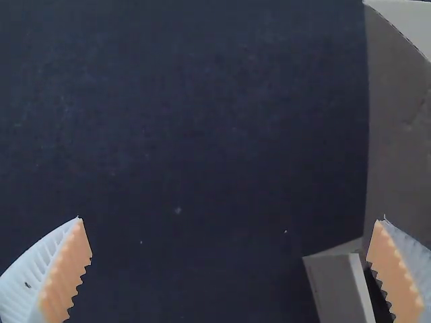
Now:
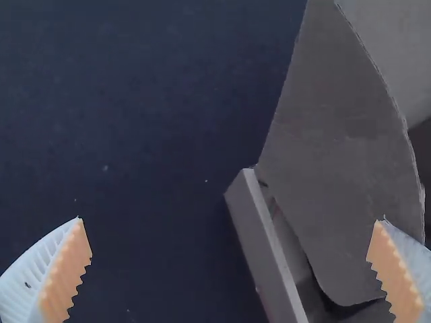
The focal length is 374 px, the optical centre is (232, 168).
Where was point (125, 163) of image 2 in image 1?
[200, 206]
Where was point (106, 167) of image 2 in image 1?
[178, 210]
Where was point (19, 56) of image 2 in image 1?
[73, 67]
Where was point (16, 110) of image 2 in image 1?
[70, 130]
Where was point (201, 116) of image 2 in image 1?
[284, 161]
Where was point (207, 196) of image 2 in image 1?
[286, 247]
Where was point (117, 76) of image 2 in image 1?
[192, 106]
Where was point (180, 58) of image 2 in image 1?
[262, 93]
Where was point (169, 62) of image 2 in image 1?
[250, 96]
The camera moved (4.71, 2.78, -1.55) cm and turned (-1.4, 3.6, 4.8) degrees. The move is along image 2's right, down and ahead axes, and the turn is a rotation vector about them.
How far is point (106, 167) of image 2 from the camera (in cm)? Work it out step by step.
Match in image 1: (178, 210)
Lens distortion: too large to triangulate
Estimated depth ≈ 28.3 cm
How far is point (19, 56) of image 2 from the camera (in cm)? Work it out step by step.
Match in image 1: (73, 67)
Lens distortion: too large to triangulate
Estimated depth ≈ 29.6 cm
